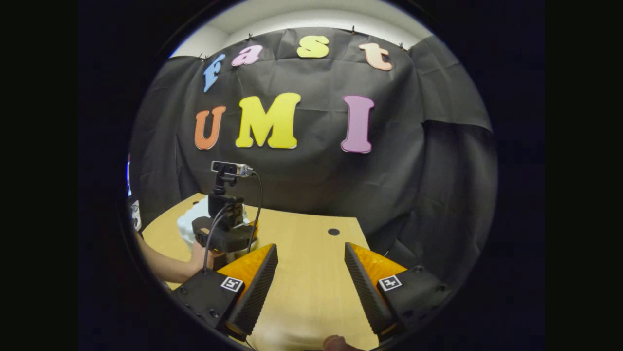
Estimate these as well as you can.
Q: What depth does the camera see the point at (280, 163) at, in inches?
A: 29.7 inches
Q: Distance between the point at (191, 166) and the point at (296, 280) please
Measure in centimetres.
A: 111.7 centimetres
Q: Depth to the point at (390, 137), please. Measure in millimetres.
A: 739 millimetres
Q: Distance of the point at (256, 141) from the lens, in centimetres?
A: 74.8 centimetres
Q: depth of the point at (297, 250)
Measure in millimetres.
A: 527 millimetres
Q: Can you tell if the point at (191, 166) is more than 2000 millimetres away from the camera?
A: no
